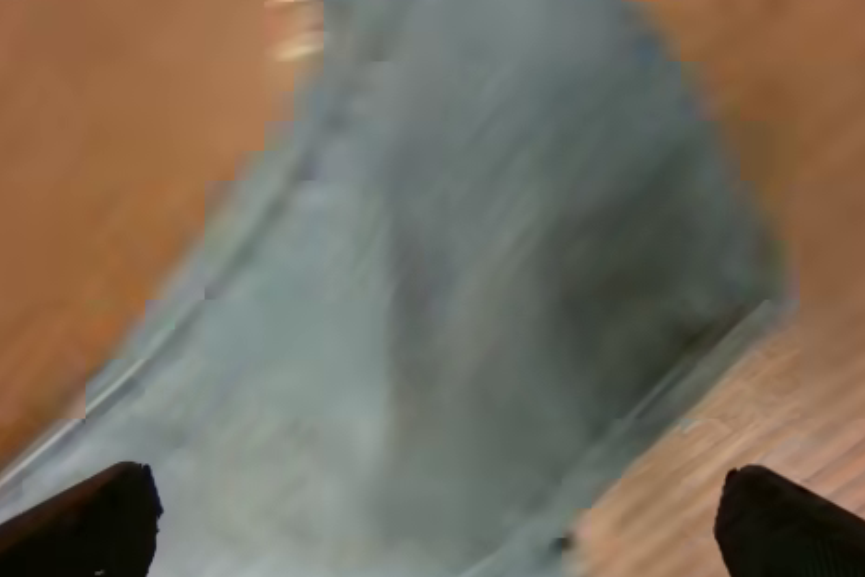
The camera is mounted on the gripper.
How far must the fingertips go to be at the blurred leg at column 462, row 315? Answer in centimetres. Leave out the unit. 13.0
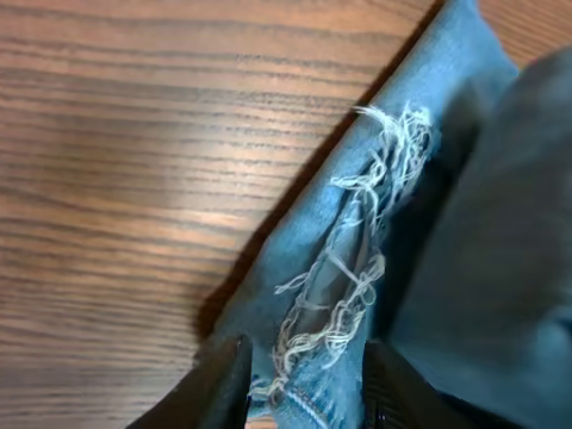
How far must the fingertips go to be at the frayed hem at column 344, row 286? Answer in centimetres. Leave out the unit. 7.4
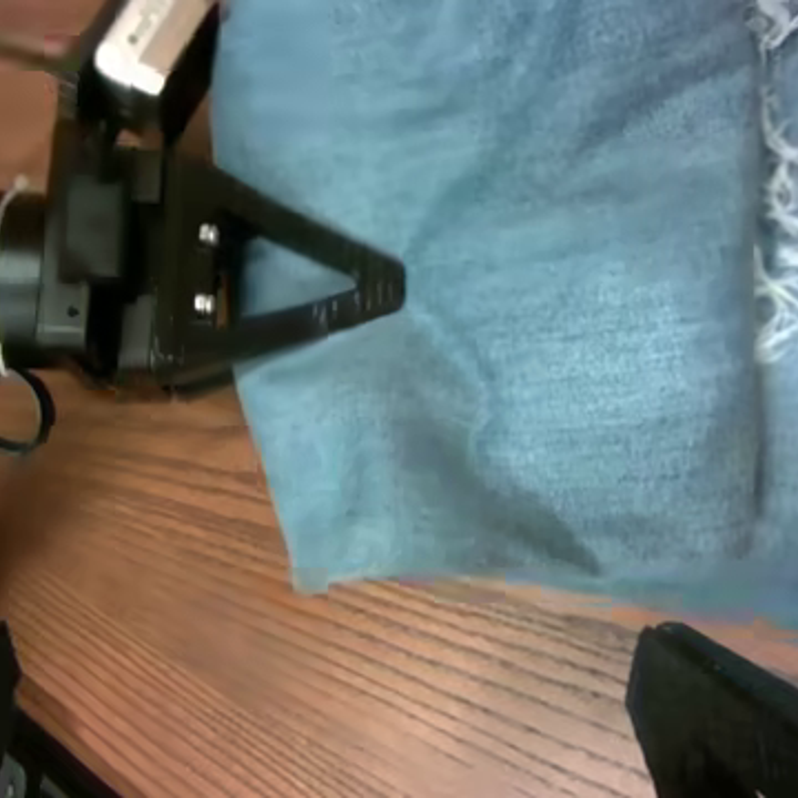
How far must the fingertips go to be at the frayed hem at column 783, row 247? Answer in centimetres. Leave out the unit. 19.0
